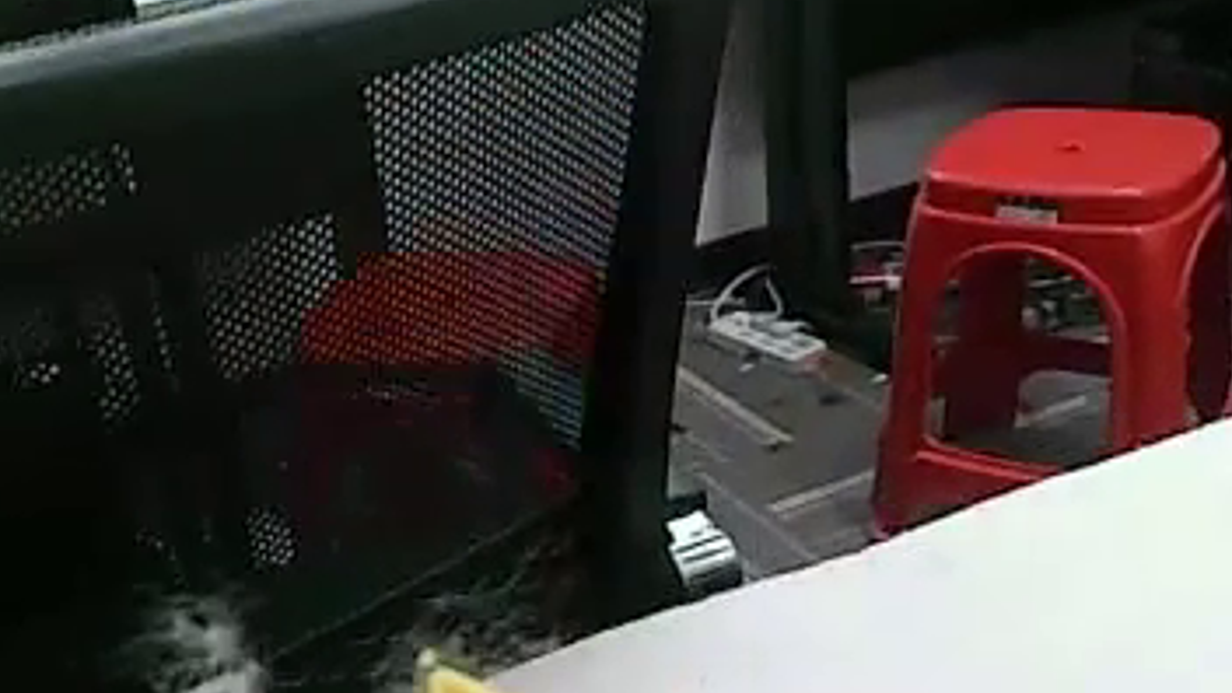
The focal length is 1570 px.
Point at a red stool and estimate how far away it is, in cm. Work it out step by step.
Location: (1079, 271)
Edges: (894, 320), (1230, 320)
Size in the image = 1230 - 894 = 336 px
True size ≈ 37.8 cm
Distance from the camera = focal length · true size / size in the image = 1570 · 37.8 / 336 = 176.6 cm
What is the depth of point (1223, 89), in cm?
243.1
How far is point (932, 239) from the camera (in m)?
1.862
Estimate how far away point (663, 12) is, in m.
0.491
